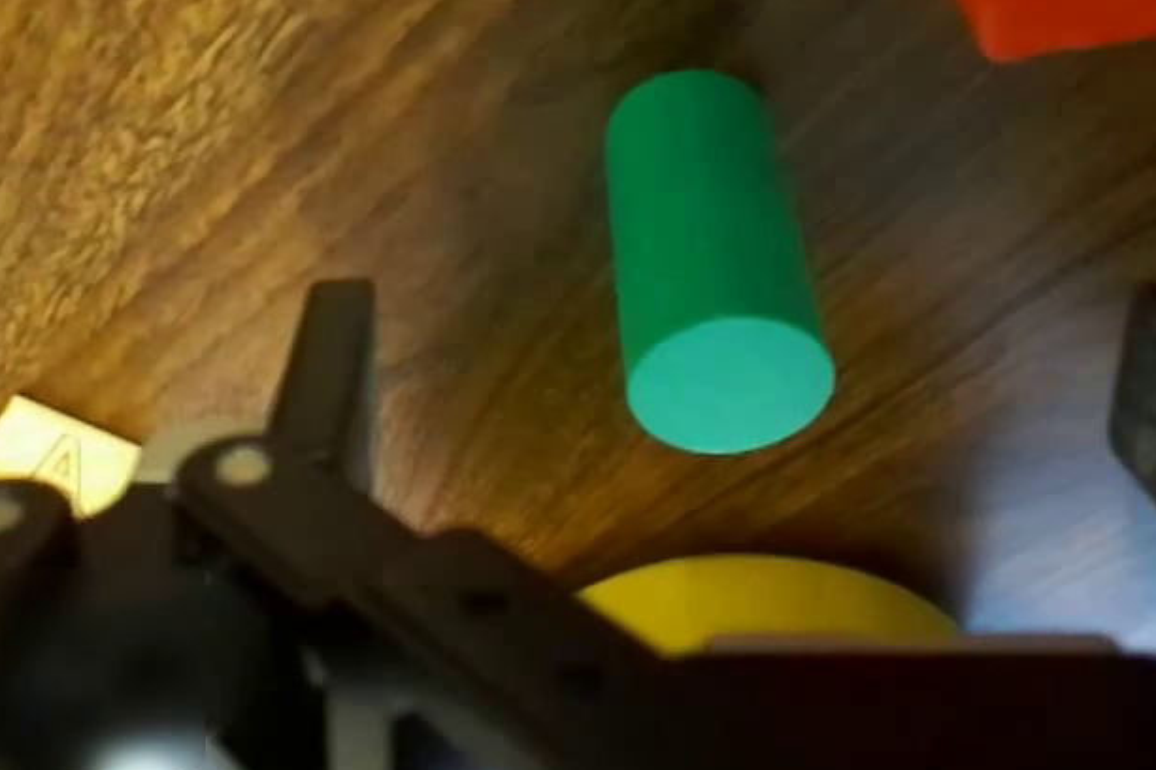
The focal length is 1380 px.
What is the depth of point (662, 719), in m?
0.08
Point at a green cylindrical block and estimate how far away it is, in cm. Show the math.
Pixel: (728, 363)
Opposite edges: (615, 284), (800, 239)
Apparent span = sqrt((800 - 615)^2 + (284 - 239)^2) = 190 px
True span ≈ 2.8 cm
Depth = focal length * true span / apparent span = 1380 * 2.8 / 190 = 20.3 cm
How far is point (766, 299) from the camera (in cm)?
18.4
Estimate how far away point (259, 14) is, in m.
0.23
